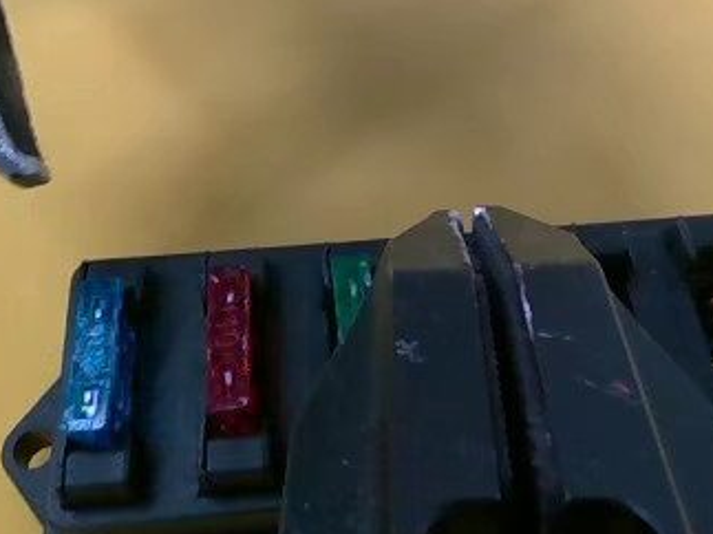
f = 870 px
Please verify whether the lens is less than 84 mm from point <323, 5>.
Nope.

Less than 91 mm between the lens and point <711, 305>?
Nope.

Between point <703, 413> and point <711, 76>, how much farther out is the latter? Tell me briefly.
Just about 93 mm.

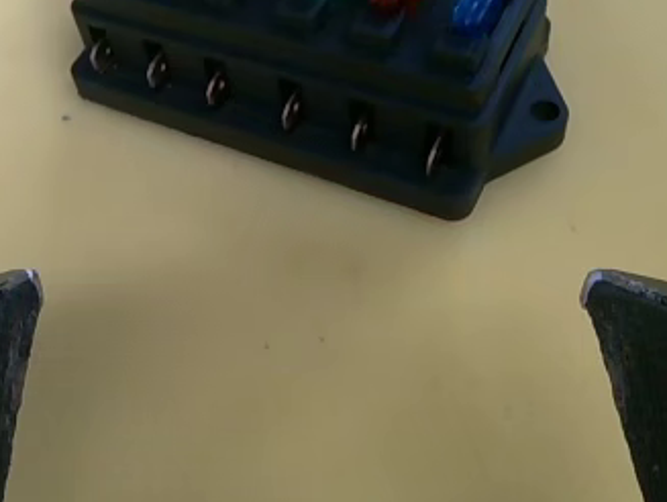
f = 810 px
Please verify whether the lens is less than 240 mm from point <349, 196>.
Yep.

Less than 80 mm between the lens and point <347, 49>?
Nope.

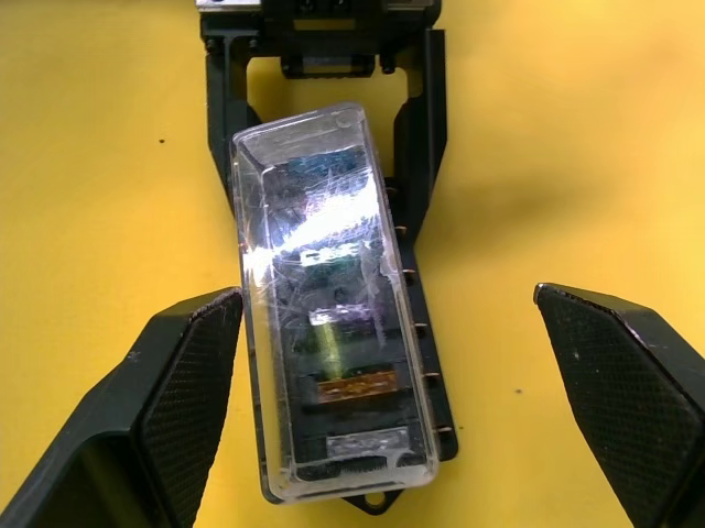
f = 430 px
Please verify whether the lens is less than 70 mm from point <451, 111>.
Nope.

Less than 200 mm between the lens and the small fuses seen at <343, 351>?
Yep.

